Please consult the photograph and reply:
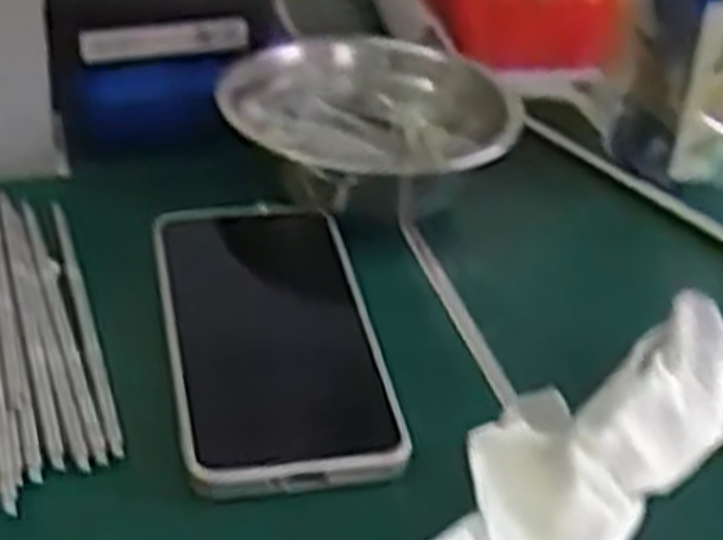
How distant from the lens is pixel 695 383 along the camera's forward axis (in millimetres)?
445

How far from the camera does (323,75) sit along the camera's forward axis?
1.889ft

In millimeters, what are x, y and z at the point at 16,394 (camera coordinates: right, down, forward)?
(-115, 41, 423)

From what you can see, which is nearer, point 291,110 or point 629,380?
point 629,380

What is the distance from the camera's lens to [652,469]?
415 mm

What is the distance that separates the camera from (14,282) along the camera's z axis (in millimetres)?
473

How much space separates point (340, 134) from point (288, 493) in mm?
188

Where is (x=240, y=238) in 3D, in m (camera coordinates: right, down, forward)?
(-0.049, -0.013, 0.518)

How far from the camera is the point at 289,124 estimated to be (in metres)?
0.533

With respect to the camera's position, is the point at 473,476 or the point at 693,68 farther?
the point at 693,68

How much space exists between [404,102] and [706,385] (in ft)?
0.659

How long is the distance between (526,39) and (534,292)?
151mm

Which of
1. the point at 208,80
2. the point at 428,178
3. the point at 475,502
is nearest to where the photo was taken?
the point at 475,502

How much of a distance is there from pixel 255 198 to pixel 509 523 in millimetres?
191

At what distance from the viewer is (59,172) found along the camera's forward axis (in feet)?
1.772

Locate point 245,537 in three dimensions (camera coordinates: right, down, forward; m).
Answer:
(-0.036, 0.084, 0.395)

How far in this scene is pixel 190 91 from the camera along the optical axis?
575 mm

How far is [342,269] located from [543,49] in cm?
23.6

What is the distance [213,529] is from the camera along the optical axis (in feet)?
1.312

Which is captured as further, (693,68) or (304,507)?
(693,68)

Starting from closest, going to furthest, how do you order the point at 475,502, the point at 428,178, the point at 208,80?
the point at 475,502 < the point at 428,178 < the point at 208,80

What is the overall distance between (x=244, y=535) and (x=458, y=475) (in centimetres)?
7.4

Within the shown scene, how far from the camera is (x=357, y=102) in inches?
23.18
